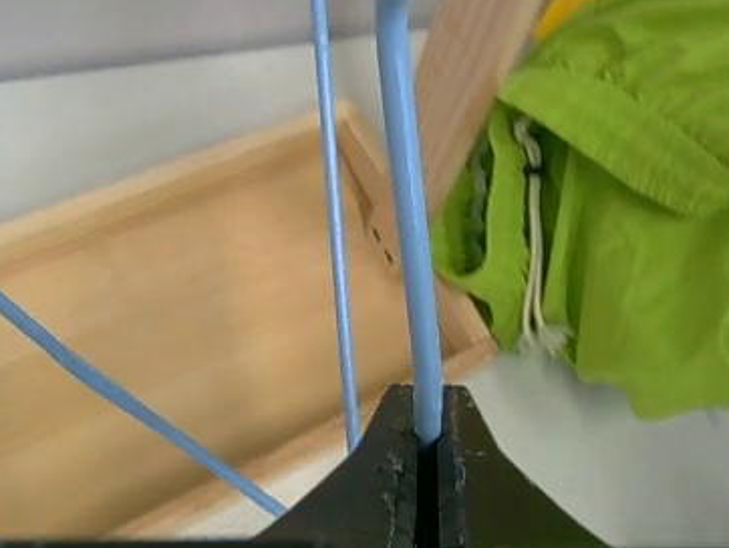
Estimate depth: the green shorts at column 695, row 142. Answer in cm. Answer in JSON. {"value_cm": 46.4}
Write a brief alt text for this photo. Gripper holding a blue rod near a wooden tray and green clothing
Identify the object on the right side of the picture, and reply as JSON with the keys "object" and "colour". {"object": "fabric garment with a drawstring, likely shorts", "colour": "green"}
Find the distance between pixel column 603, row 222 and the camera. Answer in cm. Answer in JSON. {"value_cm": 53.5}
Depth reading at pixel column 174, row 349 (cm)? Answer in JSON. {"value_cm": 58.9}
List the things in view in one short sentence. In view are thin blue rods held in a dark gripper, a shallow wooden tray, a wooden bar and a green drawstring garment on a pale surface.
